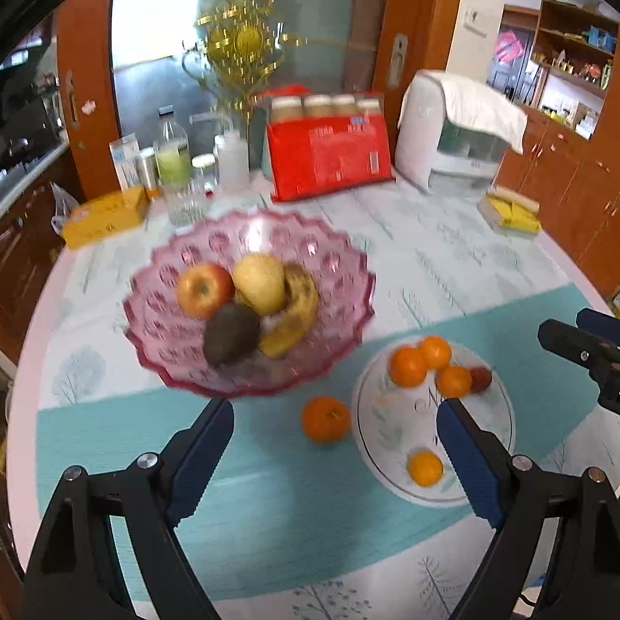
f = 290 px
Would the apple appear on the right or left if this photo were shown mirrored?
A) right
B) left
A) right
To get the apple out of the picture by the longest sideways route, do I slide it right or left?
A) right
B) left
A) right
